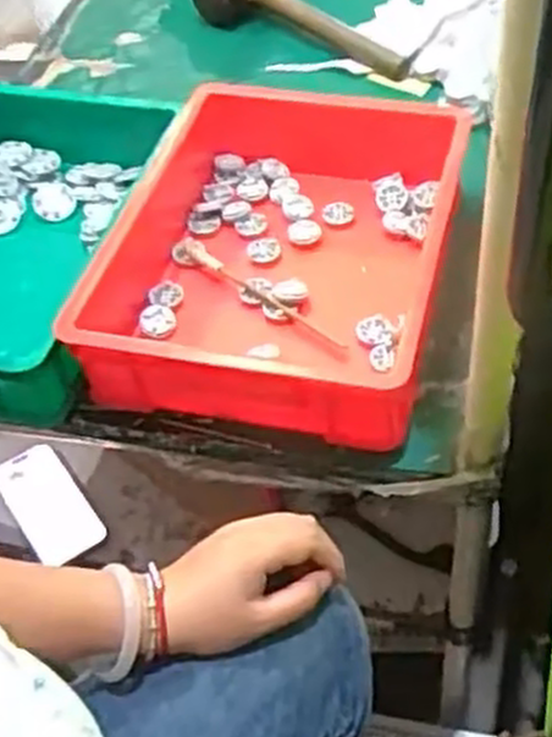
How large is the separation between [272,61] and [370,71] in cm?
12.5

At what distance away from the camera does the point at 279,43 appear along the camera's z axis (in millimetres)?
1136

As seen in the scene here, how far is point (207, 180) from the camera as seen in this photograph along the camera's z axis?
37.93 inches

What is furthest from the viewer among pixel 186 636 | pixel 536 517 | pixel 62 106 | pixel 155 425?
pixel 536 517

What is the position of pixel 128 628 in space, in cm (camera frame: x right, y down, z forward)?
(-9.0, 15.9, 58.8)

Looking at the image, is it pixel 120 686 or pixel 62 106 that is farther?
pixel 62 106

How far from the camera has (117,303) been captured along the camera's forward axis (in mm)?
834

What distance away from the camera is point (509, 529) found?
1.435 m

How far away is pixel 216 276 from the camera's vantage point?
862 millimetres

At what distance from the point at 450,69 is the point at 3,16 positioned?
3.630ft

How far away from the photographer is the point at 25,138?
101.6cm

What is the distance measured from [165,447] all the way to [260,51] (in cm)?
58.5

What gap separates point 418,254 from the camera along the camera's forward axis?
83.7 centimetres

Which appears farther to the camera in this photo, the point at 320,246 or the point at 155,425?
the point at 320,246

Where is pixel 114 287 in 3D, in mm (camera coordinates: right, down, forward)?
(-143, -72, 846)

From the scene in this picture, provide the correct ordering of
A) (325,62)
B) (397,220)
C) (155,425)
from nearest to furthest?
(155,425) < (397,220) < (325,62)

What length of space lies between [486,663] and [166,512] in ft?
2.166

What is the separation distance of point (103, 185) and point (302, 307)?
28.6cm

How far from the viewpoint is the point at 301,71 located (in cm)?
109.9

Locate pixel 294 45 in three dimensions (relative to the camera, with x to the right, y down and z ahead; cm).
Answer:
(2.3, -38.9, 112.4)

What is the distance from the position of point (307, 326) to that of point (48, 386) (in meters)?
0.217

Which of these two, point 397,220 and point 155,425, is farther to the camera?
point 397,220

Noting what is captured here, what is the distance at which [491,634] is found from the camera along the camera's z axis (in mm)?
1454
